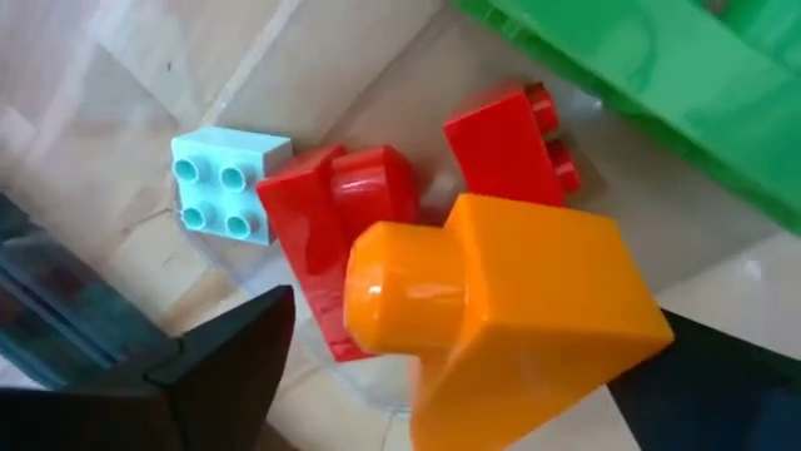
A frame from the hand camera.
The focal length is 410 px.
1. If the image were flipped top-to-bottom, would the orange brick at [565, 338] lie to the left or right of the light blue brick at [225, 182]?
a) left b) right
b)
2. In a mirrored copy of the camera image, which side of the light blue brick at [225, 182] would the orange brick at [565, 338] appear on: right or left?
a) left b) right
a)
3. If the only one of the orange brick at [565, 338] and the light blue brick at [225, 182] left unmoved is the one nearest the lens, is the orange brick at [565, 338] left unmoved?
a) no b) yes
b)
